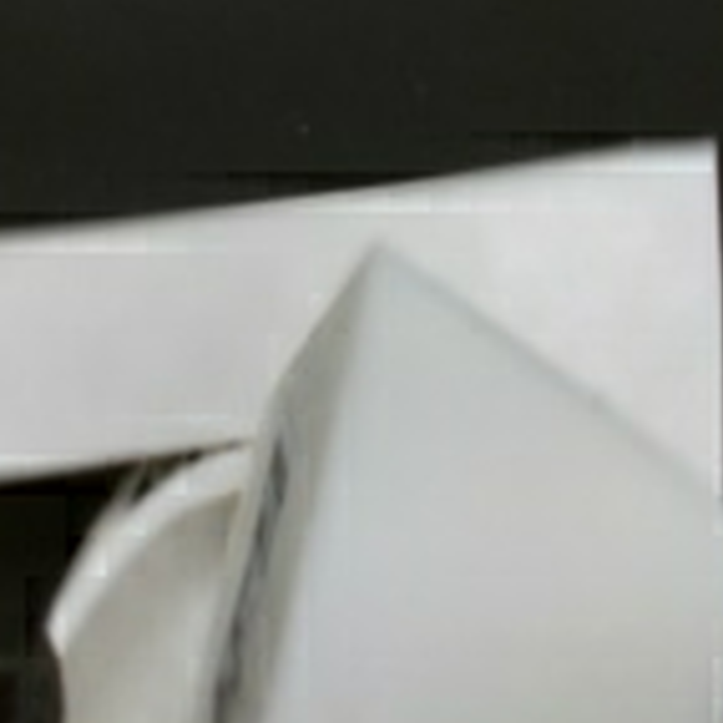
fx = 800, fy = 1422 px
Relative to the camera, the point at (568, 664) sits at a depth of 6.8 cm.
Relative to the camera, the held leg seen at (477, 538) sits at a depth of 6.7 cm.
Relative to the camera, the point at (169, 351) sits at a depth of 12.3 cm.
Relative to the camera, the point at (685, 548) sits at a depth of 6.8 cm.
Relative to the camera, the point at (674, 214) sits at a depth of 13.0 cm.
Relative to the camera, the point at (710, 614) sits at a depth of 6.9 cm.
